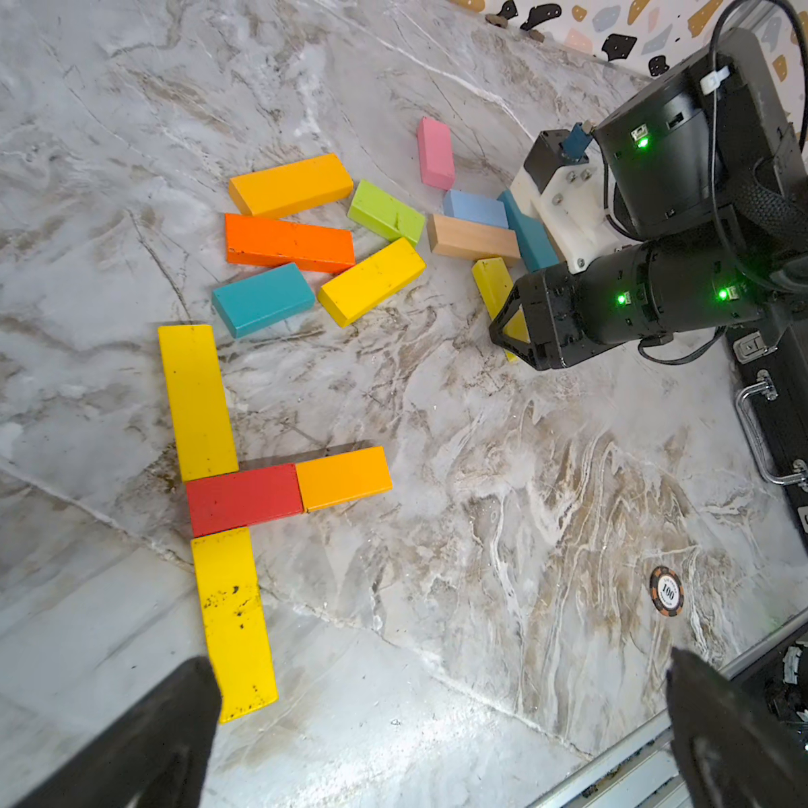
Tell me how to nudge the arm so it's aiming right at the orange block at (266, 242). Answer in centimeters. left: 12.1, then up: 4.9
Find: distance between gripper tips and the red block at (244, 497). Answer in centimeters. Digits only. 20.5
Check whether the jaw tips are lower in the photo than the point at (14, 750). no
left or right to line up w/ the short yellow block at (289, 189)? left
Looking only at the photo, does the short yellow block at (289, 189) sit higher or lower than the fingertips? higher
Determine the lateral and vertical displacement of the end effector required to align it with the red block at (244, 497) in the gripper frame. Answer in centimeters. left: 11.5, then down: 6.9
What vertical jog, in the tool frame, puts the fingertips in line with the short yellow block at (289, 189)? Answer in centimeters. up: 7.9
